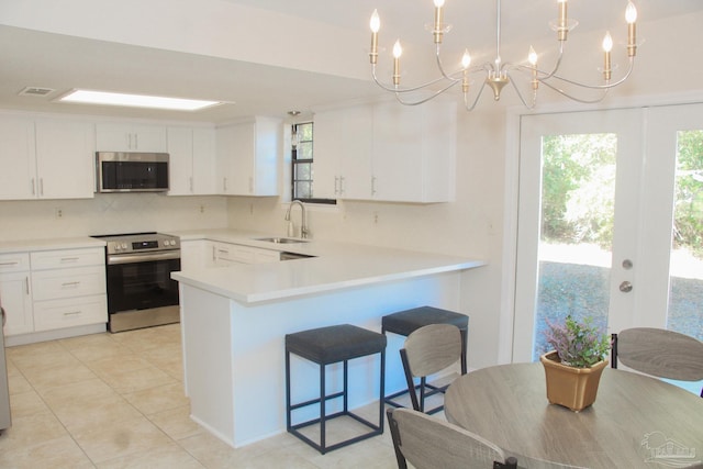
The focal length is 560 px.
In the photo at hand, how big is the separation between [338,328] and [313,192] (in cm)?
227

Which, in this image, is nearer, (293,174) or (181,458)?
(181,458)

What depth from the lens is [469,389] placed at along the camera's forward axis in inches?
85.1

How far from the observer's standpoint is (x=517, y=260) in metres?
3.93

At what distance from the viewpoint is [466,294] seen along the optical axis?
4.26 m

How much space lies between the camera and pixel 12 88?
391 centimetres

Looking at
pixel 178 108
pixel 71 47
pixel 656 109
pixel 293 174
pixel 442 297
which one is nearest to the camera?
pixel 71 47

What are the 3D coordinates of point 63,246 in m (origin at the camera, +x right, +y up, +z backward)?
(-2.62, -0.11, -5.10)

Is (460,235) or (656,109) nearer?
(656,109)

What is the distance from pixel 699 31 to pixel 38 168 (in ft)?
17.3

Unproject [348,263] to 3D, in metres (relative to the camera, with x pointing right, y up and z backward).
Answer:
(-0.02, -0.20, -3.91)

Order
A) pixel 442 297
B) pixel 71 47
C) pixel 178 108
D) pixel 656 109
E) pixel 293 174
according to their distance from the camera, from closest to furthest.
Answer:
pixel 71 47, pixel 656 109, pixel 442 297, pixel 178 108, pixel 293 174

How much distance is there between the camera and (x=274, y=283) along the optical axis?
3105 millimetres

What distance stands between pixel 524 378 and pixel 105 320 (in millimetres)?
4364

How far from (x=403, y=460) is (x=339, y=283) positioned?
1.46 metres

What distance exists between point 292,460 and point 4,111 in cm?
410

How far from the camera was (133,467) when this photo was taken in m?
2.91

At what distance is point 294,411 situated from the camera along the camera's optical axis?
3.37 meters

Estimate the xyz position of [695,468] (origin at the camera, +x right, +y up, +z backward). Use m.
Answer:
(1.00, -0.68, -1.63)

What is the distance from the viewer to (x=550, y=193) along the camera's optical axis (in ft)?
12.2

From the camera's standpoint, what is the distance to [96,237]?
5715mm

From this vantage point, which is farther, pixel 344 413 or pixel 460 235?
pixel 460 235

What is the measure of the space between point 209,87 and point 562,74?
2338 mm
